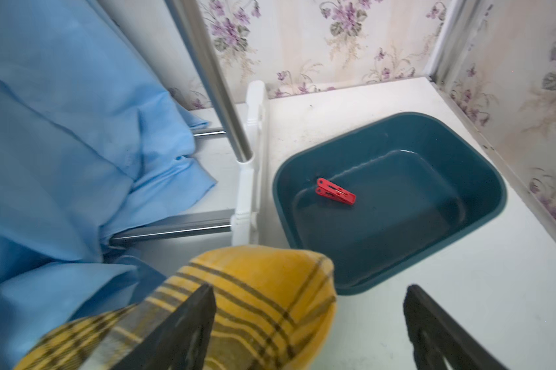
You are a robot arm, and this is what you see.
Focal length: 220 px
1. In this photo, is the red clothespin on the right or the left side of the gripper?
right
2. Hey, if I nudge the gripper 50 cm forward, are the fingertips going to end up past the red clothespin? Yes or no?
Yes
3. From the camera's view, to reach the red clothespin, which way must the dark teal bin located at (x=430, y=191) travel horizontally?
left
